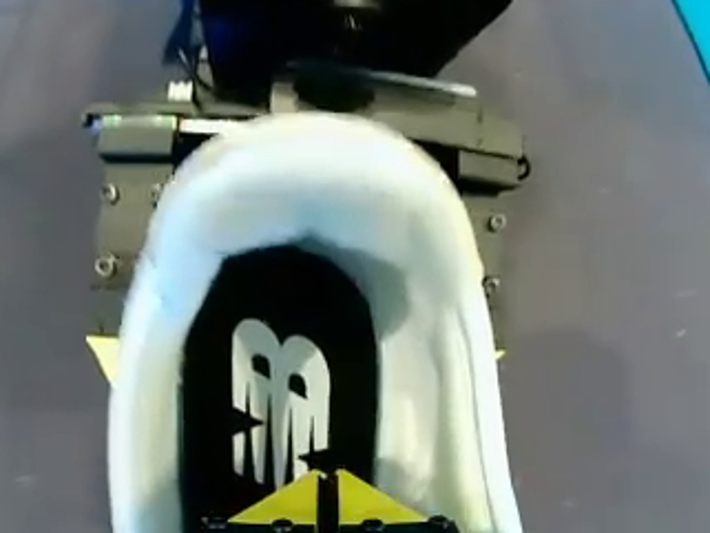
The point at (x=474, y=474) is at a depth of 0.09 m.
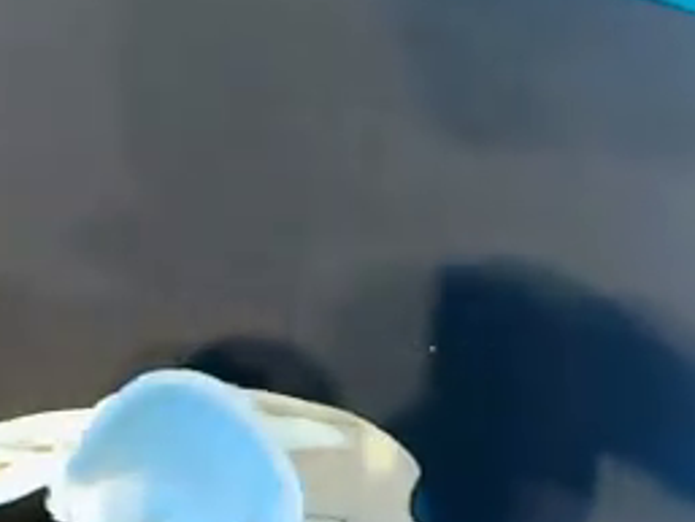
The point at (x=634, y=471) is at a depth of 0.26 m.
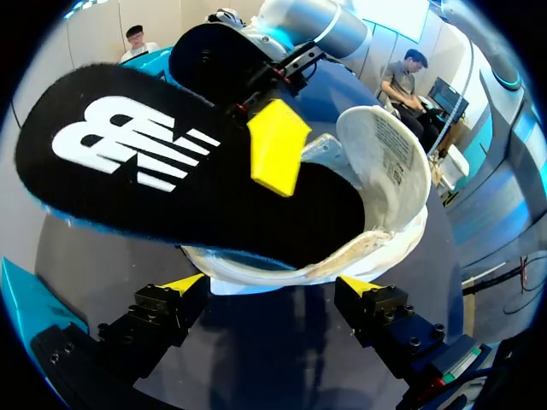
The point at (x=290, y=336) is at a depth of 0.15 m.
